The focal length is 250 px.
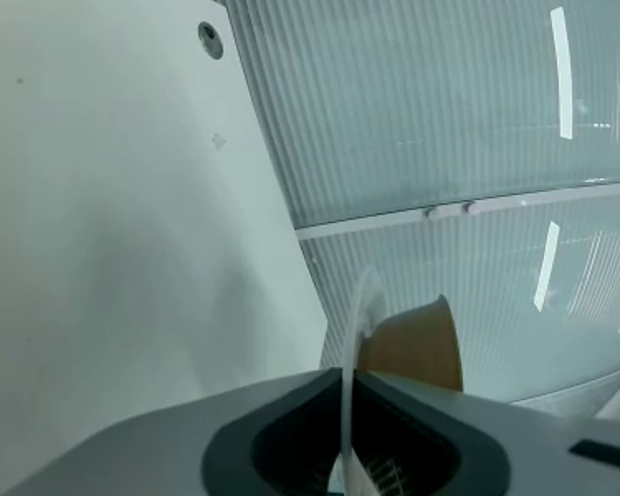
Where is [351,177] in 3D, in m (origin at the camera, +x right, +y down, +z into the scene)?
(0.098, -0.173, 0.592)

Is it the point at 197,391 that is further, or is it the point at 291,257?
the point at 291,257

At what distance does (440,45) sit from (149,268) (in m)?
0.645

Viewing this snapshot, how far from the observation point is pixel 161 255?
253 mm

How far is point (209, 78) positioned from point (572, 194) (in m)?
0.857

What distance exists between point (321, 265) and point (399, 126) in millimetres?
426

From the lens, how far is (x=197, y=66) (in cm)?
31.9

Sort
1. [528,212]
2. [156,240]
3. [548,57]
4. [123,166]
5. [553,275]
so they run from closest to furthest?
[123,166]
[156,240]
[548,57]
[528,212]
[553,275]

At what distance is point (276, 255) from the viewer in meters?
0.502

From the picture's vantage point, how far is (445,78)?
1.421 ft

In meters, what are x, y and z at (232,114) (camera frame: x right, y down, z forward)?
(-0.138, -0.228, 0.403)

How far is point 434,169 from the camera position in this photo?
534mm

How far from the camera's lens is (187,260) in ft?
0.941

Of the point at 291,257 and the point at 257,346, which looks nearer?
the point at 257,346

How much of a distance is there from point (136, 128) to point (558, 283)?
3.540 ft

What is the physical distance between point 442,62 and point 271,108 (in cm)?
39.6

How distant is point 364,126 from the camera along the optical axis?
0.528m

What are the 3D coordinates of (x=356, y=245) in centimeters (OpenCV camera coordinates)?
(12.5, -0.7, 67.1)

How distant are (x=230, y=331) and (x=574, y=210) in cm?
88.0

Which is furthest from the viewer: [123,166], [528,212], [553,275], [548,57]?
[553,275]

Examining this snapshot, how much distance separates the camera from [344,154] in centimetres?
56.9

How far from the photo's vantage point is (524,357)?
758 millimetres

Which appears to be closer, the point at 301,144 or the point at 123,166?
the point at 123,166
